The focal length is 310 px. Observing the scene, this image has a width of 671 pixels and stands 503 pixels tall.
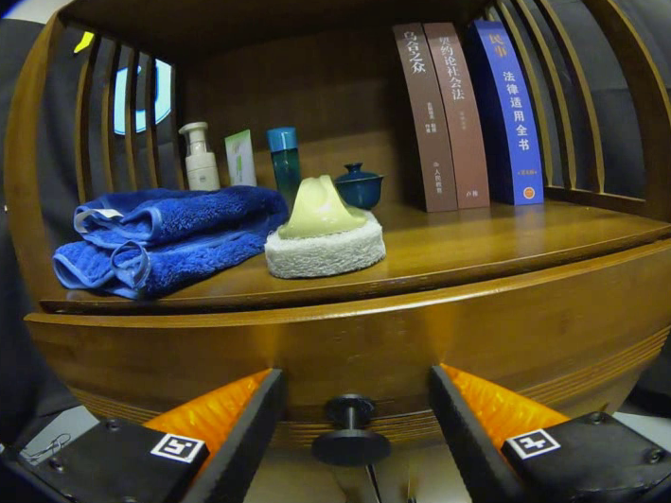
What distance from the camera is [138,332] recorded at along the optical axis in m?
0.136

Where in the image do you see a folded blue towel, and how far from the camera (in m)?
(169, 237), 0.185 m

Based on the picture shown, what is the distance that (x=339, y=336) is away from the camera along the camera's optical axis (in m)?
0.129

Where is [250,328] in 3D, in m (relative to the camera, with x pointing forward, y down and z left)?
(0.131, 0.039, 0.038)

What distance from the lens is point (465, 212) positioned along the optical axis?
291 mm

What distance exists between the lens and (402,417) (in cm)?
13.6

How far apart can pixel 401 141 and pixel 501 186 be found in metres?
0.195

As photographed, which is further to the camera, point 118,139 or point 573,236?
point 118,139

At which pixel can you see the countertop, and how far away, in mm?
(501, 247), 163 mm

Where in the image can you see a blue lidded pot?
(360, 185)

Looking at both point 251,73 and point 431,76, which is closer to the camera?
point 431,76

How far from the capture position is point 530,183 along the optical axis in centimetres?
28.3

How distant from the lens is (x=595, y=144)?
0.205m

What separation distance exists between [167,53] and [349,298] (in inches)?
21.30

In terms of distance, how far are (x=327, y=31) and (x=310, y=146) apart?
24.8cm

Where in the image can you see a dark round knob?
[350, 434]

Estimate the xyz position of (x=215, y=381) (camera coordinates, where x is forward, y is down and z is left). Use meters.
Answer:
(0.139, 0.077, 0.063)

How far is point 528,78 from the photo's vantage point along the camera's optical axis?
272 mm

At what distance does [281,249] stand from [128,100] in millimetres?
364

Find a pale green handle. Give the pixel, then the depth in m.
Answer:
[321,213], 0.173 m

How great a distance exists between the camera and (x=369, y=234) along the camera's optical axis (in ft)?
0.558

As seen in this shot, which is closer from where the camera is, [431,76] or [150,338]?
[150,338]
